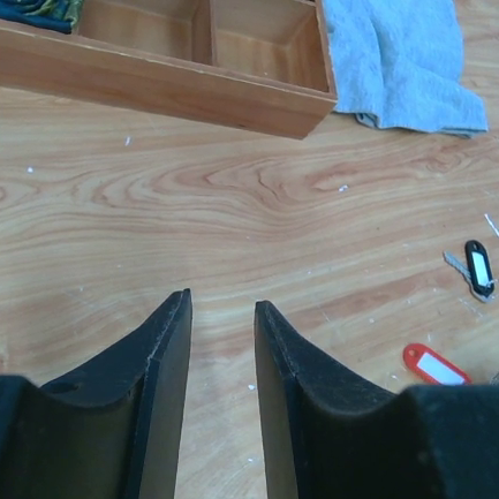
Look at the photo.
### Suppose the robot wants the red tag @ (421, 358) dead centre in its view. Should it rotate the camera left or right?
right

### Which way should the red tag @ (421, 358) be pushed to move it toward the nearest side edge of the photo, left or right?
right

